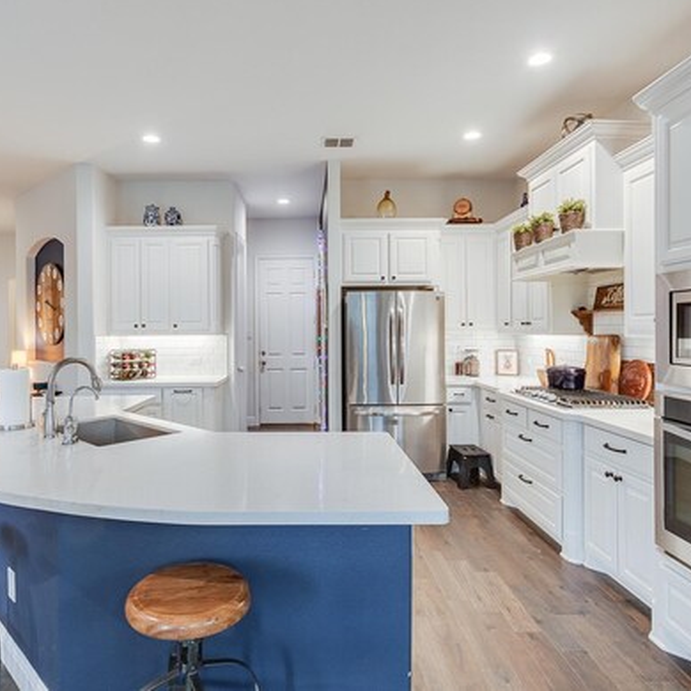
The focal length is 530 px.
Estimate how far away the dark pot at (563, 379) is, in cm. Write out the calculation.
Edges: (546, 376), (585, 378)
True size ~ 28.0 cm
Size in the image = sqrt((585 - 546)**2 + (378 - 376)**2) = 39 px
Distance from the camera = focal length * true size / size in the image = 530 * 28.0 / 39 = 380.5 cm
